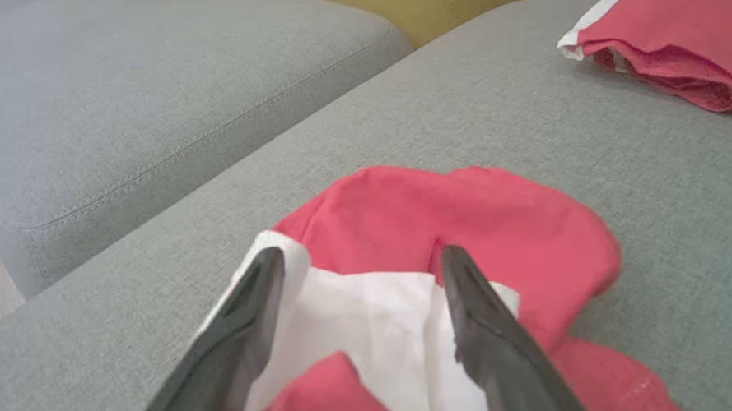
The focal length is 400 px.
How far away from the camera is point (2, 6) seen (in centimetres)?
109.7

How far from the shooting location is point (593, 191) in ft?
0.692

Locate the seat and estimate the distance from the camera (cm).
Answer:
[701,198], 20.0 cm

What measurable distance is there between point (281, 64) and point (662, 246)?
0.431 meters

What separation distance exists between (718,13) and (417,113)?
0.215 meters

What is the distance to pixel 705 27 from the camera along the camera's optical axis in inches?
10.58

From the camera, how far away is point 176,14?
65.4 centimetres

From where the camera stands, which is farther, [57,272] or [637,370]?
[57,272]

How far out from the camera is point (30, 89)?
0.528 metres

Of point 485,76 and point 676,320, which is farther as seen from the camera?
point 485,76

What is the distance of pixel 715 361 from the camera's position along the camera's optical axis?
0.466ft

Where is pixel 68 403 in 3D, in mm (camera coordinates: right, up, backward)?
(-132, -88, -169)

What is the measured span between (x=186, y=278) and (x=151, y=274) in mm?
29

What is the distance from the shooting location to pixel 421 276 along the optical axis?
0.132 metres

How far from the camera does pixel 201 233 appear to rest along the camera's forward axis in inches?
9.65

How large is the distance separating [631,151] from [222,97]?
0.390 m

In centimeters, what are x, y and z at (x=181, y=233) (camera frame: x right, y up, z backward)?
(-11.7, -1.8, -25.2)
